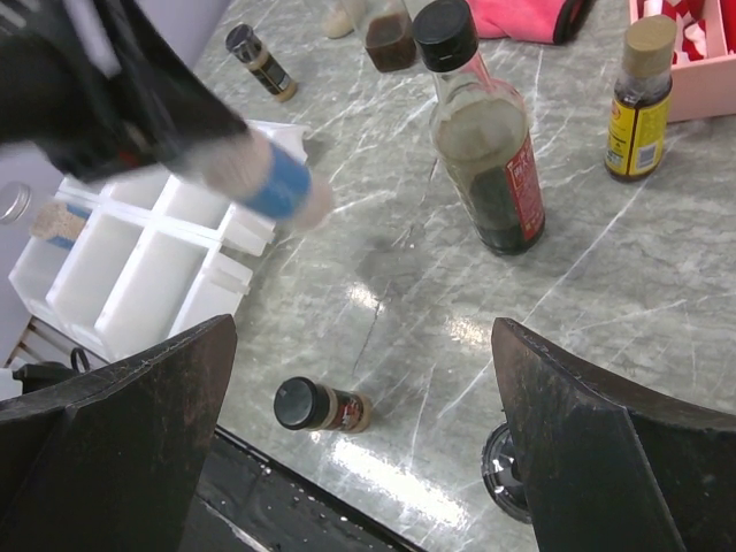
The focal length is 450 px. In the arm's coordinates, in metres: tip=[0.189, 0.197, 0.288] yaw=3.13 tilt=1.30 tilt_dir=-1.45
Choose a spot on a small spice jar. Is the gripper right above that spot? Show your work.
Small spice jar: at (307, 405)
Going straight down, the gripper lands at: (513, 411)
Offset right in the image ≈ -0.134 m
Offset up in the image ≈ -0.001 m
Image right, in the arm's axes = (cos(yaw), sin(yaw)) = (cos(3.13), sin(3.13)) = (-1.000, 0.012)
Image up, in the arm's axes = (-sin(yaw), cos(yaw)) = (-0.012, -1.000)
Move = offset right * image right + offset up * image up = -0.134 * (-1.000, 0.012) + (-0.001) * (-0.012, -1.000) = (0.134, -0.001) m
New position = tip + move = (0.189, 0.197) + (0.134, -0.001) = (0.323, 0.196) m
Length of the move = sqrt(0.134^2 + (-0.001)^2) = 0.134 m
Lined up (within 0.02 m)? 0.134 >= 0.02, so no
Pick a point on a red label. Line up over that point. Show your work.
Red label: at (522, 177)
Going straight down, the gripper lands at: (513, 411)
Offset right in the image ≈ 0.043 m
Offset up in the image ≈ 0.147 m
Image right, in the arm's axes = (cos(yaw), sin(yaw)) = (cos(3.13), sin(3.13)) = (-1.000, 0.012)
Image up, in the arm's axes = (-sin(yaw), cos(yaw)) = (-0.012, -1.000)
Move = offset right * image right + offset up * image up = 0.043 * (-1.000, 0.012) + 0.147 * (-0.012, -1.000) = (-0.045, -0.146) m
New position = tip + move = (0.189, 0.197) + (-0.045, -0.146) = (0.144, 0.051) m
Length of the move = sqrt((-0.045)^2 + (-0.146)^2) = 0.153 m
Lined up already (within 0.02 m)? 0.153 >= 0.02, so no
